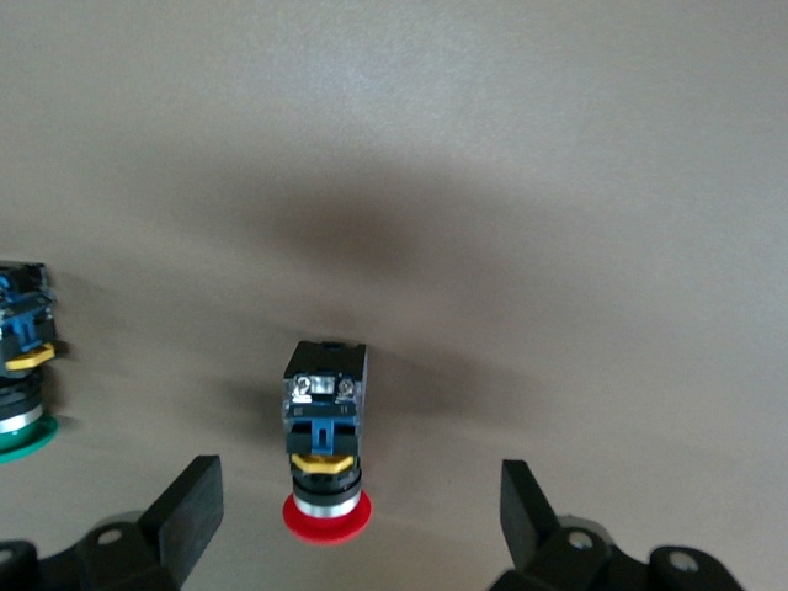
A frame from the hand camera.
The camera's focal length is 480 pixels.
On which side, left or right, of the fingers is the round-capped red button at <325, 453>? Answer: Left
